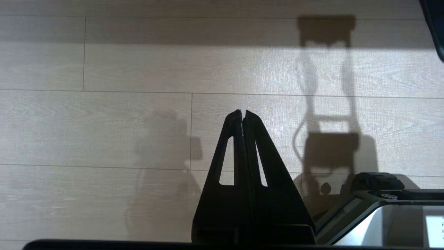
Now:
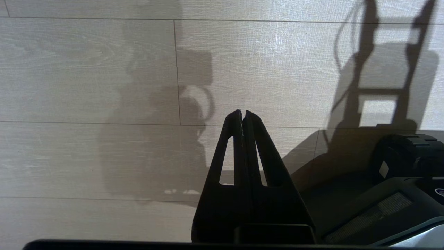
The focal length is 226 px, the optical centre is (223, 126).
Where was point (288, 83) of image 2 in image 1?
[273, 136]
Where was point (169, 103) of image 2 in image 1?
[182, 152]
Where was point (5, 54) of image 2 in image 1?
[71, 115]
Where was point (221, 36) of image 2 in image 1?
[223, 104]
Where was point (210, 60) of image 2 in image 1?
[215, 120]
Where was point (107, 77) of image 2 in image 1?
[139, 131]
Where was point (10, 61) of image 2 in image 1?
[72, 119]
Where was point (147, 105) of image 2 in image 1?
[166, 153]
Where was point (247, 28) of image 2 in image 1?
[241, 98]
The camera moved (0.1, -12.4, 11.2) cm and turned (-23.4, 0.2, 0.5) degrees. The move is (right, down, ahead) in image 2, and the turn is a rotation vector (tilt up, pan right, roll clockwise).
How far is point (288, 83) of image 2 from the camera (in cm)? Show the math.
Same point in image 1: (273, 136)
Lens distortion: small
Without the rotation = (273, 136) rotated by (23.4, -0.2, -0.5) degrees = (275, 39)
Parallax in y = 39 − 83 = -44 px
Pixels from centre = 39 − 126 = -87 px
Depth = (focal length × move down − pixels from centre × move ahead) / parallax = (226 × (-12.4) − (-87) × 11.2) / (-44) = (-2802.4 − (-974.4)) / (-44) = -1828 / (-44) = 41.5 cm
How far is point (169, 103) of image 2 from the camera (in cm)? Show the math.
Same point in image 1: (182, 152)
Lens distortion: small
Without the rotation = (182, 152) rotated by (23.4, -0.2, -0.5) degrees = (179, 58)
Parallax in y = 58 − 103 = -45 px
Pixels from centre = 58 − 126 = -68 px
Depth = (focal length × move down − pixels from centre × move ahead) / parallax = (226 × (-12.4) − (-68) × 11.2) / (-45) = (-2802.4 − (-761.6)) / (-45) = -2040.8 / (-45) = 45.4 cm
